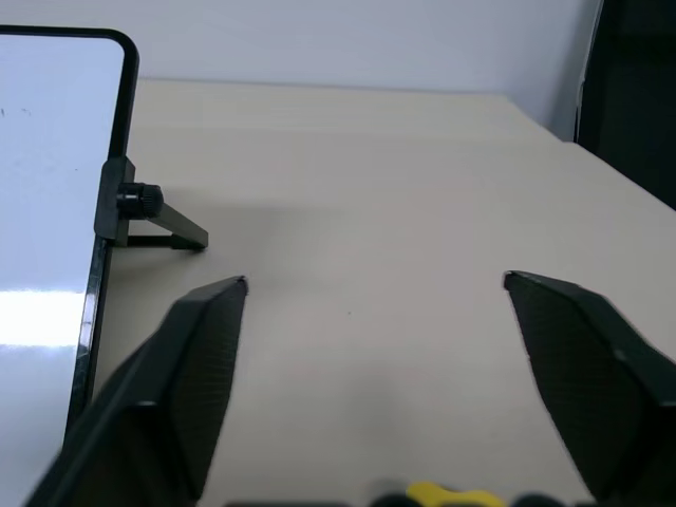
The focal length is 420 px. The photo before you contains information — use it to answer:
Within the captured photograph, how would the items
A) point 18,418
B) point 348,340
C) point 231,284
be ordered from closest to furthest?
point 231,284
point 18,418
point 348,340

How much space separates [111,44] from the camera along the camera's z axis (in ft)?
0.628

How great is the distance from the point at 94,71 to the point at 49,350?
12.4cm

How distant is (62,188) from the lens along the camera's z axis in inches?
6.68

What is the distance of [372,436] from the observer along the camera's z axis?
0.567 ft

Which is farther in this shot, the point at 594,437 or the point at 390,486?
the point at 390,486

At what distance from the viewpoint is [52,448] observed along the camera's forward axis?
138mm

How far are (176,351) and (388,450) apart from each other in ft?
0.426

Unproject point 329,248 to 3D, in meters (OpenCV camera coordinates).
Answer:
(-0.002, -0.003, 0.272)

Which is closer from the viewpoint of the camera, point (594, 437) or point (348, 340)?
point (594, 437)

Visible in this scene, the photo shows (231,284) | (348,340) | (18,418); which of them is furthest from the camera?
(348,340)

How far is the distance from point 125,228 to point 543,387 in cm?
16.0

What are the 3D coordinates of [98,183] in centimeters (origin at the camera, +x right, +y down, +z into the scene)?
(-9.7, -2.9, 17.1)

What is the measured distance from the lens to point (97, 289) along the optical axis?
0.158 m

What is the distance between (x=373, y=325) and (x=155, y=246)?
144 mm

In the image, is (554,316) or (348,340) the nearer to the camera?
(554,316)

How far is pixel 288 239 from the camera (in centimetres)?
27.8

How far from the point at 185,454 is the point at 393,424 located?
0.130 metres

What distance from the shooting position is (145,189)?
173mm

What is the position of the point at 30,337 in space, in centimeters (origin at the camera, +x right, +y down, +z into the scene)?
(-11.0, 3.1, 15.0)

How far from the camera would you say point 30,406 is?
0.468 feet

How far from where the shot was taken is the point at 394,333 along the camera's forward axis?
0.716 ft
